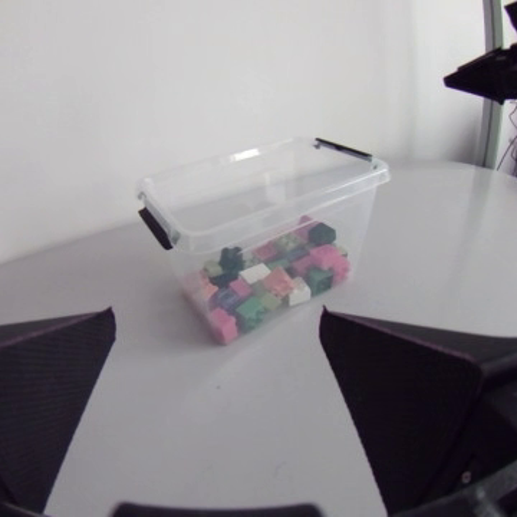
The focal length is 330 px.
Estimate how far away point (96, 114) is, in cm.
57.7
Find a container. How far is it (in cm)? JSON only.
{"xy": [269, 223], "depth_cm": 29.4}
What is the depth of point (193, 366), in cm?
36.4
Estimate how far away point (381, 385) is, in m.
0.065
